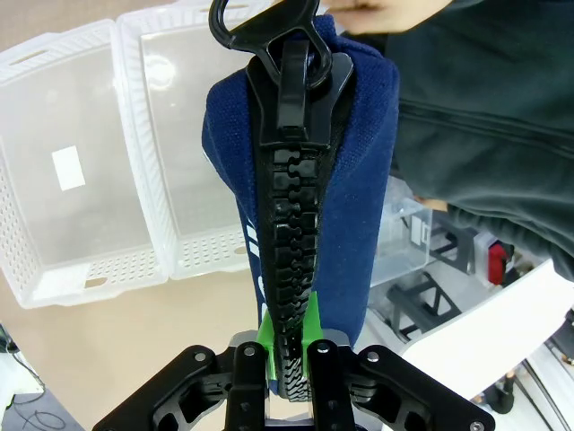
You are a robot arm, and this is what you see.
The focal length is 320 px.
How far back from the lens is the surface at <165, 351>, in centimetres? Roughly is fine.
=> Roughly 48 centimetres.
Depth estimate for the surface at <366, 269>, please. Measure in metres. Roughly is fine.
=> The camera is 0.13 metres from the surface at <366, 269>.
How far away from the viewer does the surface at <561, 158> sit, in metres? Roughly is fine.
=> Estimated at 0.23 metres.
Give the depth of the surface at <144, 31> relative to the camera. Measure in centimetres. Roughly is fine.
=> Looks like 29 centimetres.
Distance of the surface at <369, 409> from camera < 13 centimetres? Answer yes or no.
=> yes
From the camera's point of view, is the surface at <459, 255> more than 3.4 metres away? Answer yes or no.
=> no
